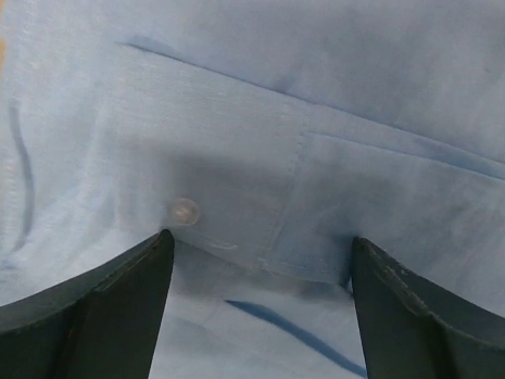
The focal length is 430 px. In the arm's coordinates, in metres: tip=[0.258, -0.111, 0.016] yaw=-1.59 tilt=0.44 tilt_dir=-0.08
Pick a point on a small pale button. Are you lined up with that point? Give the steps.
Small pale button: pixel (184, 211)
Going straight down, the gripper lands at: (261, 232)
Offset right in the image ≈ -0.027 m
Offset up in the image ≈ 0.008 m
Image right, in the arm's axes = (cos(yaw), sin(yaw)) = (cos(-1.59), sin(-1.59)) = (-0.019, -1.000)
Image up, in the arm's axes = (-sin(yaw), cos(yaw)) = (1.000, -0.019)
Move = offset right × image right + offset up × image up = -0.027 × (-0.019, -1.000) + 0.008 × (1.000, -0.019) = (0.009, 0.027) m
New position = tip + move = (0.258, -0.111) + (0.009, 0.027) = (0.267, -0.084) m
Distance to move = √(0.009² + 0.027²) = 0.028 m
Lined up (within 0.02 m)? 0.028 ≥ 0.02, so no
